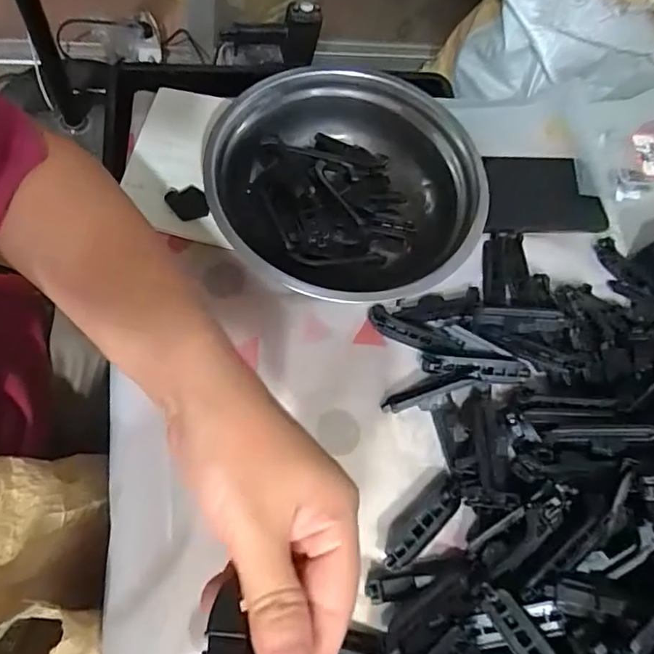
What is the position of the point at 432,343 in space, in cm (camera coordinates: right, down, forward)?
(7.7, 1.0, 41.3)

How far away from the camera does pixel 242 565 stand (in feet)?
0.630

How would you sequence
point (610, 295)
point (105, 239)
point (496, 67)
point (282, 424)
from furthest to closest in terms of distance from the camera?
point (496, 67) > point (610, 295) > point (105, 239) > point (282, 424)

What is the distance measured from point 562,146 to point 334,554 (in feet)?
1.446

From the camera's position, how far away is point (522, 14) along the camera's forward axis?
93.2 cm

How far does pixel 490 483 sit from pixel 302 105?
0.317 metres

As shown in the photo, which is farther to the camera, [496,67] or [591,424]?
[496,67]

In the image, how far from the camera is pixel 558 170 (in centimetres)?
49.5

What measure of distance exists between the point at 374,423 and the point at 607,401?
16.2cm

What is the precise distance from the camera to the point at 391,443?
1.289 feet

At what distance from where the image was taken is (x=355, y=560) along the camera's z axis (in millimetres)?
203

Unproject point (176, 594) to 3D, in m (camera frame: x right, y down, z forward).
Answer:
(-0.094, 0.160, 0.319)

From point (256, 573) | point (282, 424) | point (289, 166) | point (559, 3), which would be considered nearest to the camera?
point (256, 573)

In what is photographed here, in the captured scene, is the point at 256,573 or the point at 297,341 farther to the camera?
the point at 297,341

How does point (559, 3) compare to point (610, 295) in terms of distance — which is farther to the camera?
point (559, 3)

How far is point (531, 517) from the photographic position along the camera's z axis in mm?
347

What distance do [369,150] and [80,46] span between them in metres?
0.994

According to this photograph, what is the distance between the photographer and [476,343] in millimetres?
418

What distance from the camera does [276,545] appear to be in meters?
0.192

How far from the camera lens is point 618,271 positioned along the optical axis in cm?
47.4

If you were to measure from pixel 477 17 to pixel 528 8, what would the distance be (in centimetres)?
11.7

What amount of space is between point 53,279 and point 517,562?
32.5cm

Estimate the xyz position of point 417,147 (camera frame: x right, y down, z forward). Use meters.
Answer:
(0.071, -0.150, 0.429)
